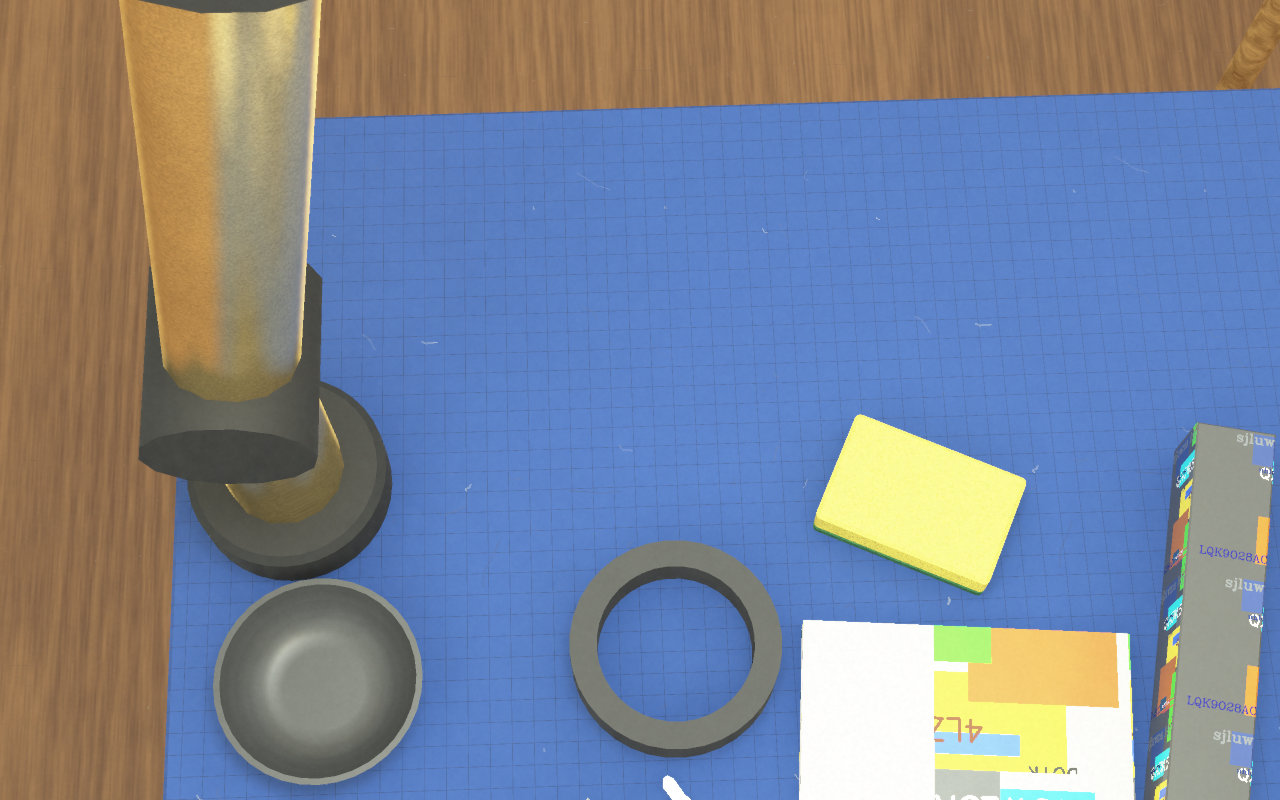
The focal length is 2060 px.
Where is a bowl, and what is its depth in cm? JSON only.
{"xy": [317, 681], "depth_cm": 100.2}
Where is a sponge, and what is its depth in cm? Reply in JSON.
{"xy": [919, 504], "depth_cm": 101.1}
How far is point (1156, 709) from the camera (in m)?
0.990
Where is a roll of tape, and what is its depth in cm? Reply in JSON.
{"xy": [704, 572], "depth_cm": 100.1}
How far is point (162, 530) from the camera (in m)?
1.969
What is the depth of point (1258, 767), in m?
0.993
